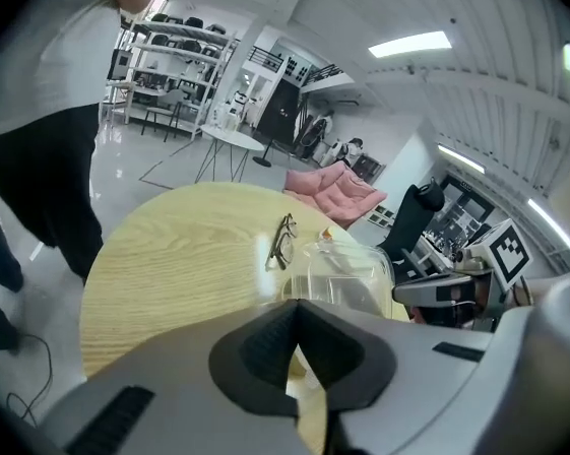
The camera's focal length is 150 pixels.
Compare the depth of the point at (300, 189) and the point at (263, 183). Which is farther?
[A] the point at (263, 183) [B] the point at (300, 189)
-> A
Compare the depth of the point at (296, 196) and the point at (404, 211). Which is farther?
[A] the point at (296, 196) [B] the point at (404, 211)
-> A
Compare the depth of the point at (200, 315) and the point at (416, 114). Which is farther?
[A] the point at (200, 315) [B] the point at (416, 114)
-> B
What distance is the point at (173, 104) from the camera at?
[A] 7.87 metres [B] 1.75 metres [C] 0.82 metres [D] 3.71 metres
-> B
Using depth, how far is the point at (416, 114) from the point at (263, 183)?
[A] 2.00 metres [B] 3.60 metres
-> B
